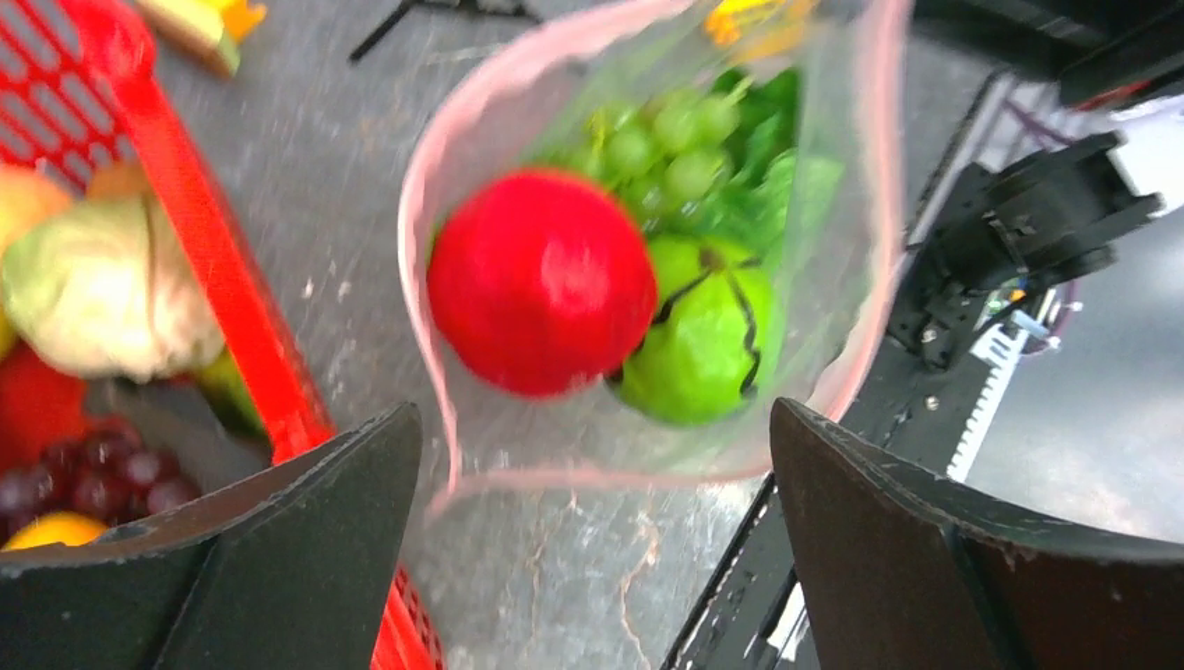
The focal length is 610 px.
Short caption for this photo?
Toy fruit in a clear bin beside a red basket
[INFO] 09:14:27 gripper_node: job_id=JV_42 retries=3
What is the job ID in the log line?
JV_42
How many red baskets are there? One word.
One
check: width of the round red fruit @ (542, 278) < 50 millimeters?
No
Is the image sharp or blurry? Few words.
Somewhat blurry
